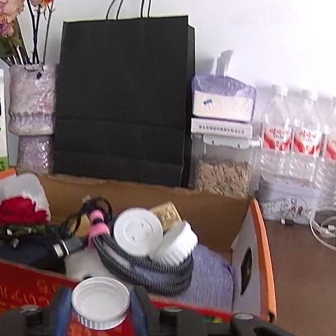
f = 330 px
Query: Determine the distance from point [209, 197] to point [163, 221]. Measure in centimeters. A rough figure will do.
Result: 12 centimeters or so.
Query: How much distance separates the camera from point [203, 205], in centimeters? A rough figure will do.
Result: 39 centimeters, roughly.
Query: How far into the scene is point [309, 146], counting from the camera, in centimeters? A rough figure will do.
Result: Close to 58 centimeters.
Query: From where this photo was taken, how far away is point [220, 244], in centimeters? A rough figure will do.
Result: It's roughly 39 centimeters from the lens.
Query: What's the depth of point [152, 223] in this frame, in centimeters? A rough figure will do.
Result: Approximately 26 centimeters.
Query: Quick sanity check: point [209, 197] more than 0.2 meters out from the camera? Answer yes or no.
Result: Yes
